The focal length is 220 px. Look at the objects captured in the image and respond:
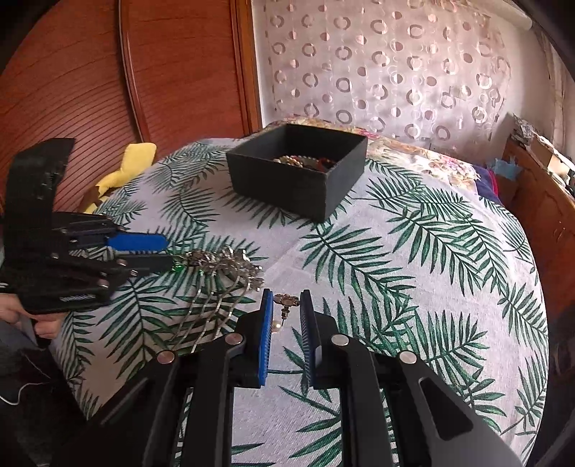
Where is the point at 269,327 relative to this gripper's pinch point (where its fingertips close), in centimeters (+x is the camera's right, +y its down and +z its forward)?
(-0.9, 0.2, -3.5)

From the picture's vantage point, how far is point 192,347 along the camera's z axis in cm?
13.7

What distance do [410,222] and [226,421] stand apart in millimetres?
237

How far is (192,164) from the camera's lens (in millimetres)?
360

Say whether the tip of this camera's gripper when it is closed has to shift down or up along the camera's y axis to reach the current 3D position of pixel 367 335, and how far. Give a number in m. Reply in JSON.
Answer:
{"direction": "down", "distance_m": 0.028}

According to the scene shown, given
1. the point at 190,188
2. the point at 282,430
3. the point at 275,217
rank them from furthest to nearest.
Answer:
the point at 190,188
the point at 275,217
the point at 282,430

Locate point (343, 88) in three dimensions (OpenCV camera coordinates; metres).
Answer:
(0.514, -1.386, 1.601)

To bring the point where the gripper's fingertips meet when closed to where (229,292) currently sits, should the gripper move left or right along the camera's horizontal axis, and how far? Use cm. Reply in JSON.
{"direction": "left", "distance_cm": 4.7}

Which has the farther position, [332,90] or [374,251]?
[332,90]

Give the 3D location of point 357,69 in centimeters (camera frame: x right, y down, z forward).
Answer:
(61.1, -150.2, 140.8)

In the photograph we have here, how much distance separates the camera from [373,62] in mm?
1293

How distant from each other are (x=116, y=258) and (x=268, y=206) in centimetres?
16.7

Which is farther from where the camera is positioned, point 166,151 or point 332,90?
point 332,90

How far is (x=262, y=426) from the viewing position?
0.099 m

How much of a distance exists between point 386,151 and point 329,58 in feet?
4.005

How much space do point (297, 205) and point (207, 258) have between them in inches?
4.02

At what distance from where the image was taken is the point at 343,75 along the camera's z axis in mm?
1506

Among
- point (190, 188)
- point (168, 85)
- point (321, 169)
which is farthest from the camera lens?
point (168, 85)

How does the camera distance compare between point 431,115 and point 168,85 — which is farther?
point 431,115

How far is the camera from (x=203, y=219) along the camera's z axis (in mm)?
240

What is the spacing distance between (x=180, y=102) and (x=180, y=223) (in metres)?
0.930

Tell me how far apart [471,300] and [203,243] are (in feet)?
0.863

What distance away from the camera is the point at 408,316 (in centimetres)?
14.2

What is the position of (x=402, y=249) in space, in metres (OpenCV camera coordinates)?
(0.109, 0.007, 0.188)

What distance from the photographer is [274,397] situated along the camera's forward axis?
4.42 inches

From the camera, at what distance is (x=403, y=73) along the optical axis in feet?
4.072

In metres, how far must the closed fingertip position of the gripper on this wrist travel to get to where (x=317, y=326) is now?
0.043
